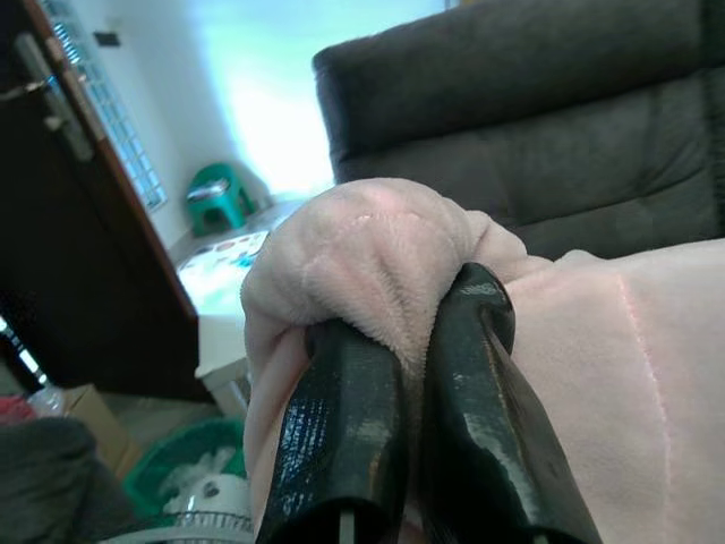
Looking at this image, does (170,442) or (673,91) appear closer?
(673,91)

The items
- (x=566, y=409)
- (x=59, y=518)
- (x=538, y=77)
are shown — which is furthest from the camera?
(x=538, y=77)

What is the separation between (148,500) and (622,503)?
1.098m

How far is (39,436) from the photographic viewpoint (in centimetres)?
63.3

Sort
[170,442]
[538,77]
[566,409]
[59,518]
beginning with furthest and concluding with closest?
[170,442] > [538,77] > [59,518] > [566,409]

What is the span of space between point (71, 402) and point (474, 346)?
1.148m

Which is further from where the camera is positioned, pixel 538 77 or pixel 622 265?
pixel 538 77

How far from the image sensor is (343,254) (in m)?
0.072

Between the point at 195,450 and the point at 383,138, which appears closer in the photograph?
the point at 383,138

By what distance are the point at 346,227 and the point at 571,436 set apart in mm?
62

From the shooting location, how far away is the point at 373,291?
7.0cm

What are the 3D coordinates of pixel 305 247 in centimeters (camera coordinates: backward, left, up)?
(-7.6, 1.0, 0.3)

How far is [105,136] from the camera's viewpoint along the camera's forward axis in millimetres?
1143

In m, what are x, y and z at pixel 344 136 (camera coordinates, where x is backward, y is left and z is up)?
(-0.880, 0.045, 0.252)

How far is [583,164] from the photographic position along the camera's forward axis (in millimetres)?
851

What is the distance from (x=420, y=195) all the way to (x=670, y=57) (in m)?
0.994

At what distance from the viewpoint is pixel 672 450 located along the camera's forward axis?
0.089 meters

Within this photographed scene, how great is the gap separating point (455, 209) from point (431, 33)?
32.64 inches

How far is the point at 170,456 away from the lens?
102.2 cm

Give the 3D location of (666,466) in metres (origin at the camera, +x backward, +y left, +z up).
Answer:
(-0.088, -0.057, -0.038)

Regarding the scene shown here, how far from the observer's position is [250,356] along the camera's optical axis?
115mm

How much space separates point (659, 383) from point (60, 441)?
0.759m

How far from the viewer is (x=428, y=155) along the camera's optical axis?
86.0 centimetres
